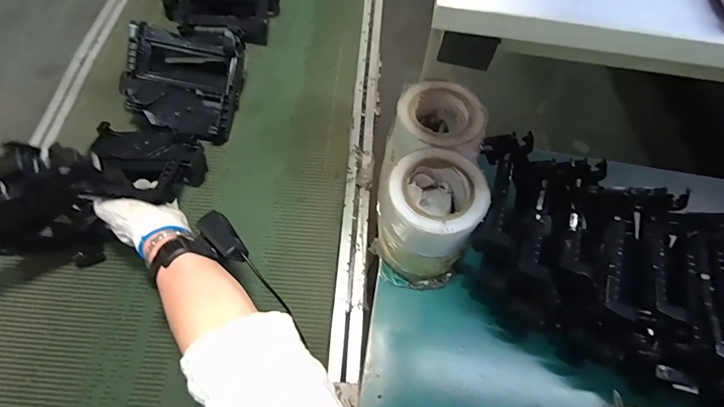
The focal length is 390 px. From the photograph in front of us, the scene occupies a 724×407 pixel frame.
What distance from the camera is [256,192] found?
634 mm

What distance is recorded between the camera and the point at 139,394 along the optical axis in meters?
0.503

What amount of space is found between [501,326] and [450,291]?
8.0 cm

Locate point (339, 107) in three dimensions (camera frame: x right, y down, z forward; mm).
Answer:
(-41, -178, 725)

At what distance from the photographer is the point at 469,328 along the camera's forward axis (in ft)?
1.780

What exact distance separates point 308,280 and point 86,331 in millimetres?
311

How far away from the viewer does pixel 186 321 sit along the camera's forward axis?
360mm

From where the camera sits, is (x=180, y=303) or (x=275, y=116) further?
(x=275, y=116)

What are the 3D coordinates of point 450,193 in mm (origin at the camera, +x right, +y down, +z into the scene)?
(115, -13, 504)

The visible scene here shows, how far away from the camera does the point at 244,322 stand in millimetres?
345

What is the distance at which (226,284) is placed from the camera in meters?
0.394

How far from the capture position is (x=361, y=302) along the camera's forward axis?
0.567 meters

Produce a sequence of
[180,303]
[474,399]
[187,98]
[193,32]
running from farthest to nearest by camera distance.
[193,32]
[187,98]
[474,399]
[180,303]

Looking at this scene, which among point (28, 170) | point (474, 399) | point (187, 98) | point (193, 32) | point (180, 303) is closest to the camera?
point (180, 303)

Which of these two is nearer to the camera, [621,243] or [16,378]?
[621,243]

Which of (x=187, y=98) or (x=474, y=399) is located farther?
(x=187, y=98)

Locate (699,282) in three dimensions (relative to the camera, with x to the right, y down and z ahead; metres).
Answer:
(0.369, 0.086, 0.427)

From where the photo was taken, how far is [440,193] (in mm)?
504

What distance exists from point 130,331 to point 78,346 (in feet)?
0.221

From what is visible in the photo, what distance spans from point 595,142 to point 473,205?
1.584 m

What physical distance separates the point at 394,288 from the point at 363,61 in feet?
1.554

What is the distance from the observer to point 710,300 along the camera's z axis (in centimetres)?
41.5

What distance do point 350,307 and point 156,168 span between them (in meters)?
0.360
